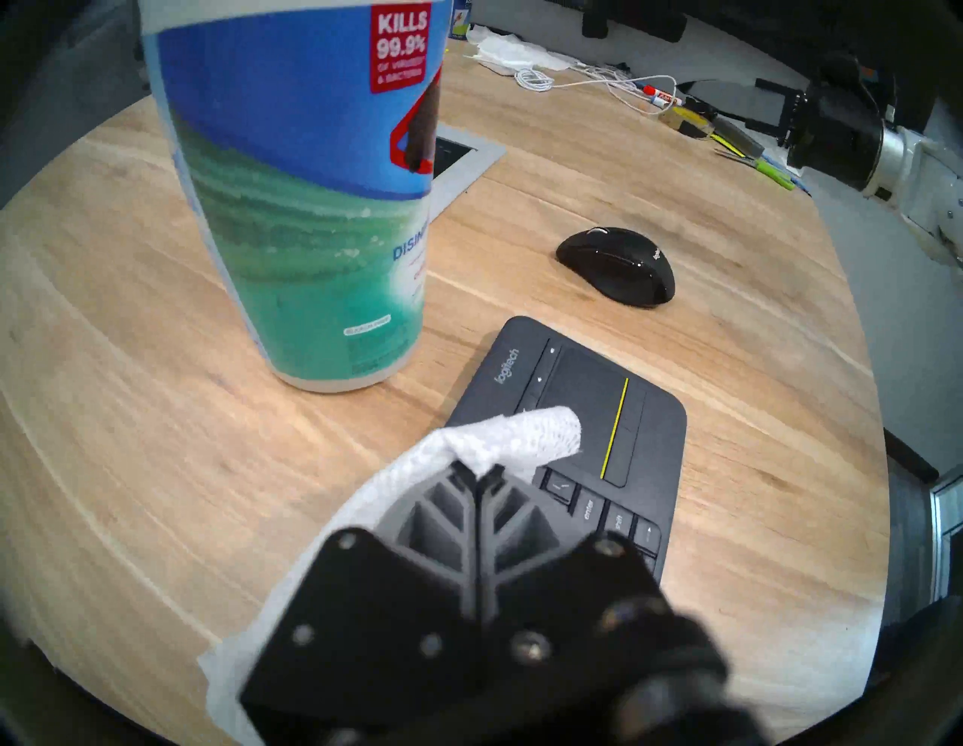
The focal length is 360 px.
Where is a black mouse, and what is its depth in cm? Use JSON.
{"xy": [623, 265], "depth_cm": 28.6}
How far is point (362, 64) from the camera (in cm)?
8.8
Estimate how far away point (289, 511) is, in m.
0.176
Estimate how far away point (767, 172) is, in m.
0.606
